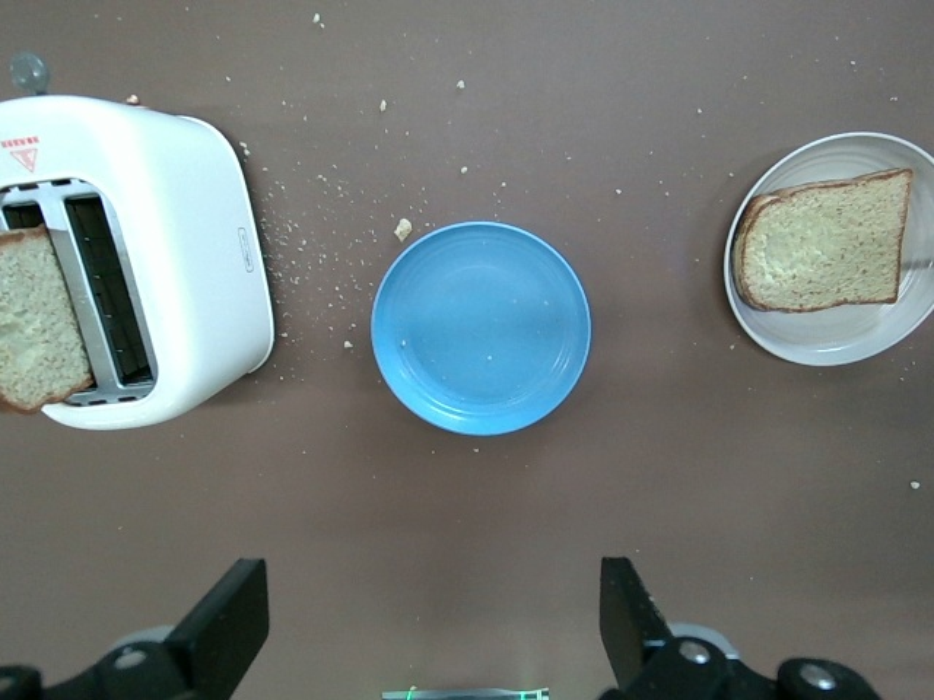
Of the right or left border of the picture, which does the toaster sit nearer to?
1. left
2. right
1. left
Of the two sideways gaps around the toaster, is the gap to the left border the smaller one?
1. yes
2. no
1. yes
